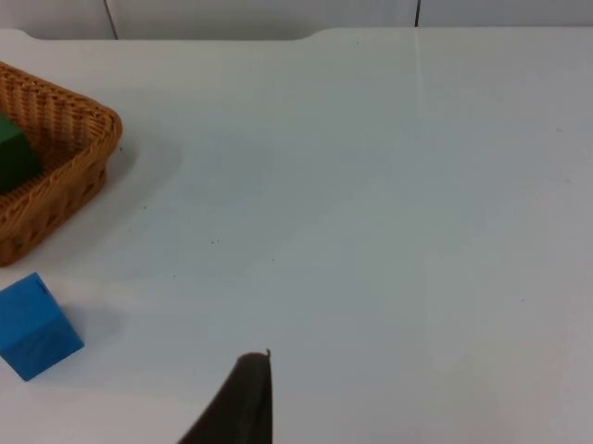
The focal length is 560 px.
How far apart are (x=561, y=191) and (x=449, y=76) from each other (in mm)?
202

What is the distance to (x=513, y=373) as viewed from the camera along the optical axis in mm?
414

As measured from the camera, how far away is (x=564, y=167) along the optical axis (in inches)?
21.61

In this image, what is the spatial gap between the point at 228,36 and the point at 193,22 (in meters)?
0.048

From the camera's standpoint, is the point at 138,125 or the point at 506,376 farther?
the point at 138,125

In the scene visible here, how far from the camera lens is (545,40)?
2.267ft

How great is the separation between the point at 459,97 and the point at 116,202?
38.2 centimetres

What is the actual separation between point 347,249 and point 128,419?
0.223 meters

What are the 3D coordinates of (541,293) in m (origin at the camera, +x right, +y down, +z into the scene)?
(0.198, 0.045, 0.457)

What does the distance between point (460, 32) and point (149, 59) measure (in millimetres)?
387

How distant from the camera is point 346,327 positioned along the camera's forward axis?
0.444m

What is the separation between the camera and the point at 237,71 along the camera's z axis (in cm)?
67.8

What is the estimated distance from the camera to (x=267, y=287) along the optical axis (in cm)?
47.3

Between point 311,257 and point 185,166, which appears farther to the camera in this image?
point 185,166

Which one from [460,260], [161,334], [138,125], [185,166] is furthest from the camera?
[138,125]

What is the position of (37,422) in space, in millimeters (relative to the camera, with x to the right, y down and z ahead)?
(-184, 132, 407)

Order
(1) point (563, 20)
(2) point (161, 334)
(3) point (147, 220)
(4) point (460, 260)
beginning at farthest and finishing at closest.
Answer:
(1) point (563, 20)
(3) point (147, 220)
(4) point (460, 260)
(2) point (161, 334)

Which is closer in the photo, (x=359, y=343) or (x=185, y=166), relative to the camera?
(x=359, y=343)

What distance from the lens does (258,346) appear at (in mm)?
438

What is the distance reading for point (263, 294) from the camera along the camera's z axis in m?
0.469

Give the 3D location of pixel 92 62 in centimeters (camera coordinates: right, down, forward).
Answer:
(-25.1, -21.7, 70.3)

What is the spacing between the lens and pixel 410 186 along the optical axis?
543mm

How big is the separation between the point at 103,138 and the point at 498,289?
0.363 m
